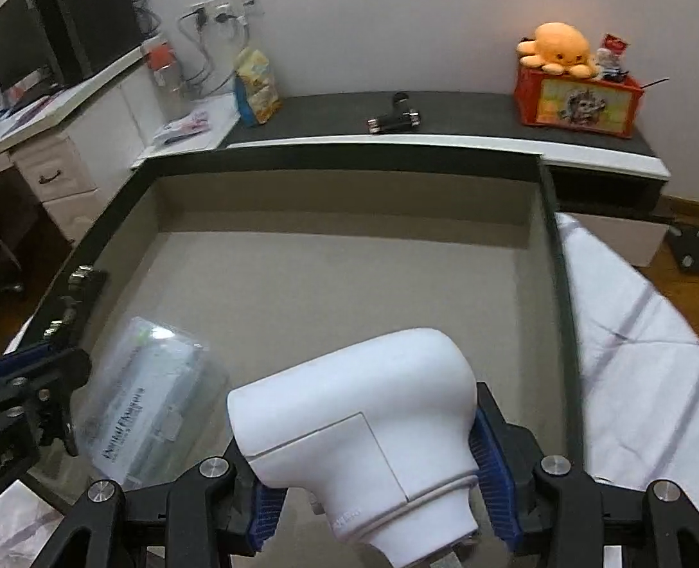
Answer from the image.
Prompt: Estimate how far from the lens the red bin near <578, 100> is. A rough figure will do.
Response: Roughly 0.80 m.

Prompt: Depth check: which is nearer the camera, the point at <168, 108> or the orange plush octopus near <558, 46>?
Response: The orange plush octopus near <558, 46> is in front.

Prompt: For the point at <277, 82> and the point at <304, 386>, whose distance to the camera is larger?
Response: It would be the point at <277, 82>.

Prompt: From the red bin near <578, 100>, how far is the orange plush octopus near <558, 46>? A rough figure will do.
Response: roughly 0.15 m

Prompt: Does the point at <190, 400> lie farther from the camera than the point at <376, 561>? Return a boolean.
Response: True

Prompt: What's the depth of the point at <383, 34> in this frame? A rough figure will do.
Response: The depth is 0.97 m.

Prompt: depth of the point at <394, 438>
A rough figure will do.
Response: Somewhere near 0.08 m.

